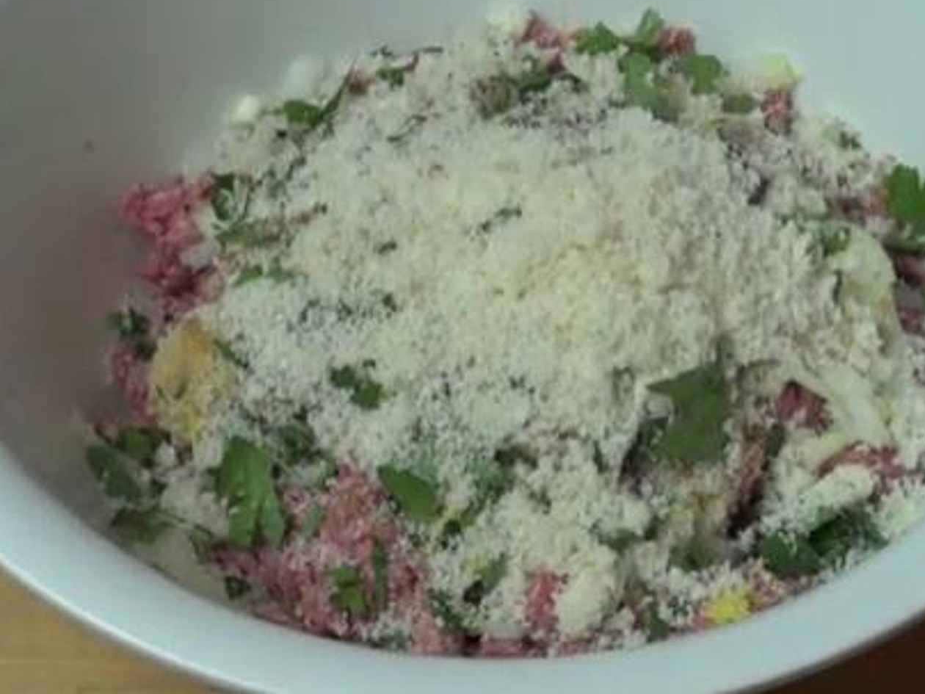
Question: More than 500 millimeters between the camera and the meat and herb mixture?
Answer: Yes

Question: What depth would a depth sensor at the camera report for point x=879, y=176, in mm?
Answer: 818 millimeters

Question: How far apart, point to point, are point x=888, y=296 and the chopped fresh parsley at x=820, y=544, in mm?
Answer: 63 millimeters

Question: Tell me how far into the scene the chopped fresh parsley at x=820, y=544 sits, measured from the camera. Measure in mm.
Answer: 752 millimeters

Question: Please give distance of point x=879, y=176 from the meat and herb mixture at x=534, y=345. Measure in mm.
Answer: 119 millimeters

